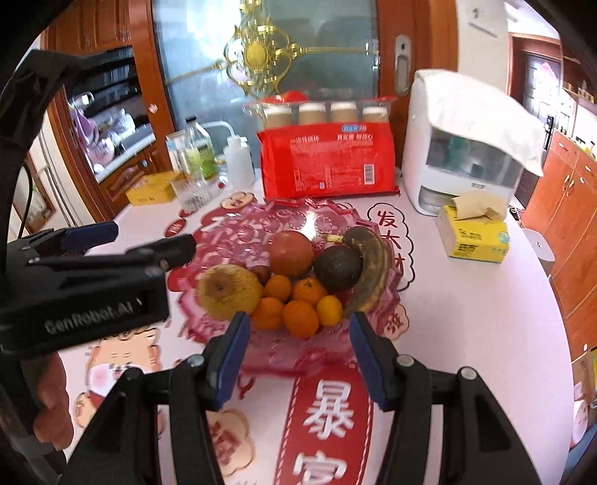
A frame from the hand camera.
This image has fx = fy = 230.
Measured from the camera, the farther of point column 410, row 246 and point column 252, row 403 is point column 410, row 246.
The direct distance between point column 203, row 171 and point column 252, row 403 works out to 55 centimeters.
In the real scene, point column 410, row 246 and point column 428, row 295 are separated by 10 centimeters, point to point.
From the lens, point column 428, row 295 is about 30 centimeters away.
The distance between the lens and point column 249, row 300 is 23 centimeters.
